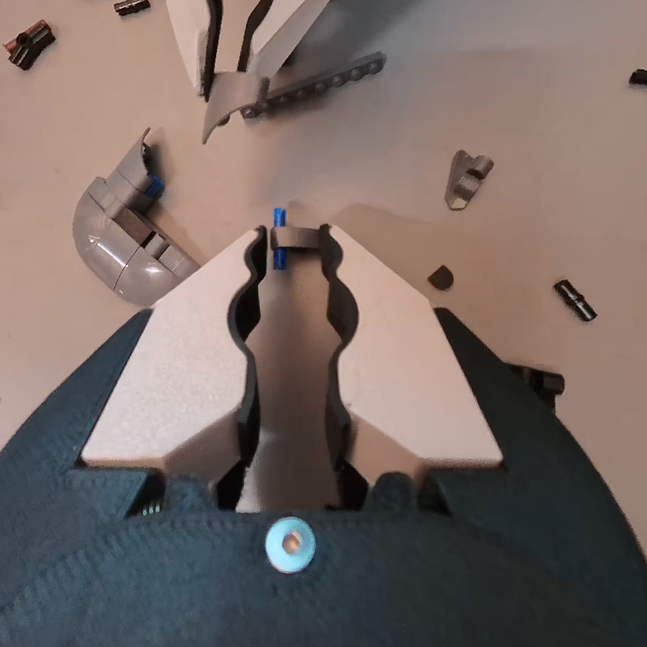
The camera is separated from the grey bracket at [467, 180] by 5.9 in.
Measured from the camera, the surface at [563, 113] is 6.1 in away.
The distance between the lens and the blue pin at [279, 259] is 6.0 in.
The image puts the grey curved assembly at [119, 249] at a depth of 5.9 in.
